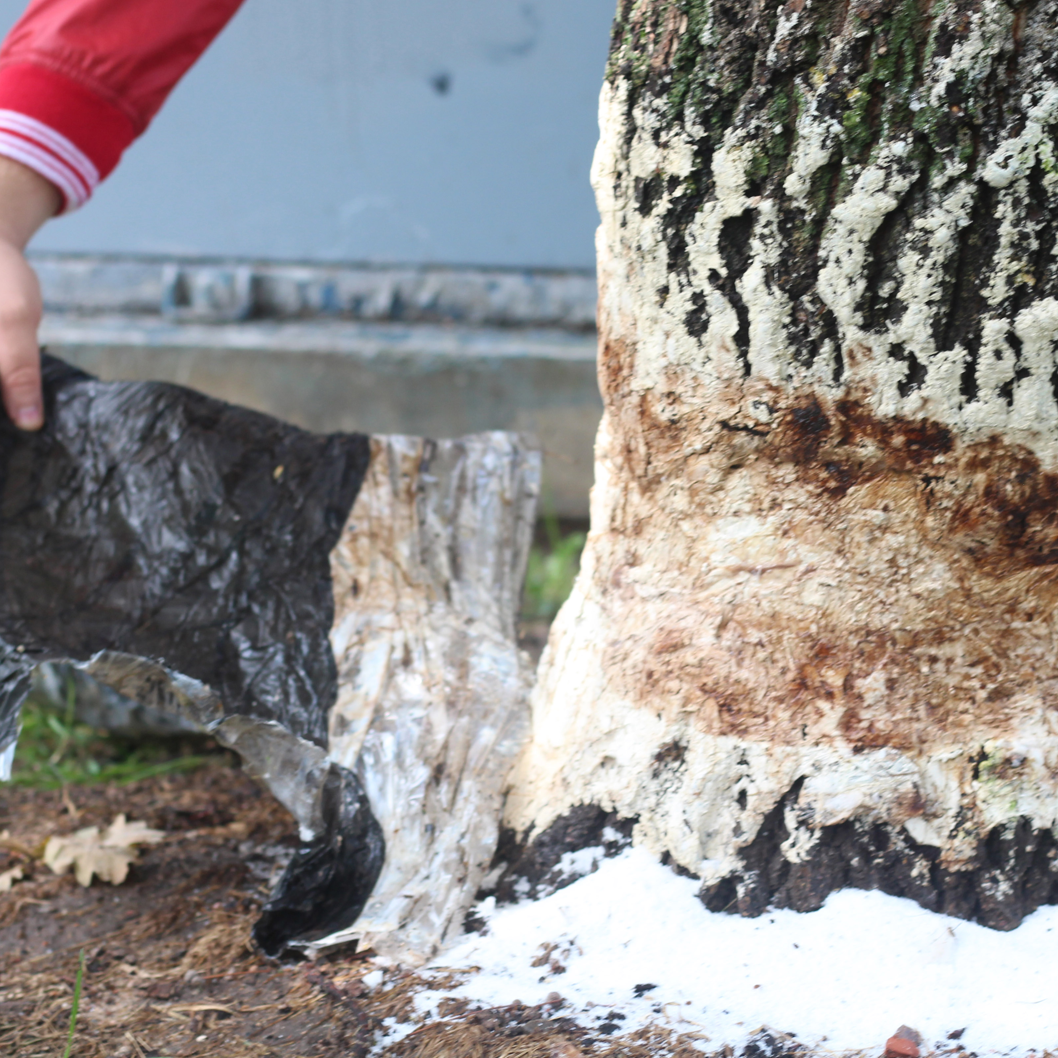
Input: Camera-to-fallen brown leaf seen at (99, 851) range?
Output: about 99.4 cm
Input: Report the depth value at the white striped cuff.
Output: about 100.8 cm
